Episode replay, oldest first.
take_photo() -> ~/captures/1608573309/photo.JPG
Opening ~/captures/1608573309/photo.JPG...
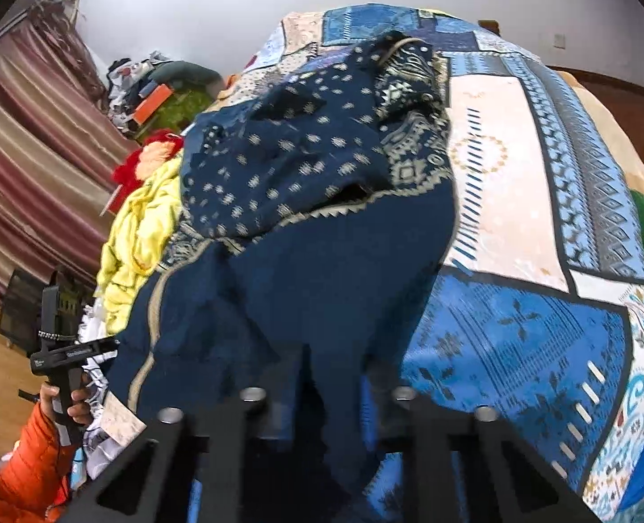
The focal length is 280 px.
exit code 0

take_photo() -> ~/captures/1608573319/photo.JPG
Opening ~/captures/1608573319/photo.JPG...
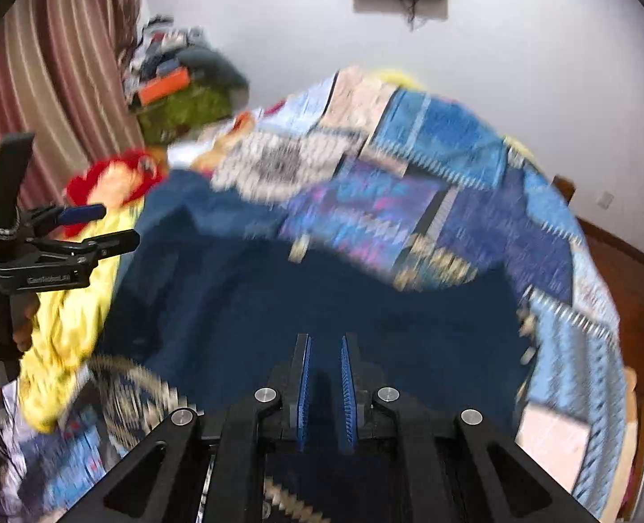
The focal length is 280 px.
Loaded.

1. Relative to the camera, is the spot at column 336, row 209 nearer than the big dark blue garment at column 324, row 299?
no
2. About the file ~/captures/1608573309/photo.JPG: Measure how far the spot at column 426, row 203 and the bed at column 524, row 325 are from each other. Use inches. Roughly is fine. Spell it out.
four inches
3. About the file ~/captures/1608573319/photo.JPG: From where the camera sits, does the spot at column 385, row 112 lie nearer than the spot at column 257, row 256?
no
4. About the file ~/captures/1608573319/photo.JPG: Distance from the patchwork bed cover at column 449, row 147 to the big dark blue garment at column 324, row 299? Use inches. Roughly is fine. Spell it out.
sixteen inches
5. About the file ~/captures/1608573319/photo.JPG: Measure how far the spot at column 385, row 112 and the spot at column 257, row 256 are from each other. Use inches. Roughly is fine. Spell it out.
fifteen inches
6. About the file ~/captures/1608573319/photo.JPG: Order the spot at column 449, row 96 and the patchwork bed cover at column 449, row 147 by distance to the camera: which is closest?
the patchwork bed cover at column 449, row 147
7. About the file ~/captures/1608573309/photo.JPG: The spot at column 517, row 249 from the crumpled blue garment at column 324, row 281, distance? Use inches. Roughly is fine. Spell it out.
four inches
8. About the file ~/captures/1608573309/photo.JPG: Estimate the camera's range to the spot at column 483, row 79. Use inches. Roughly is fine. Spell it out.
nine inches
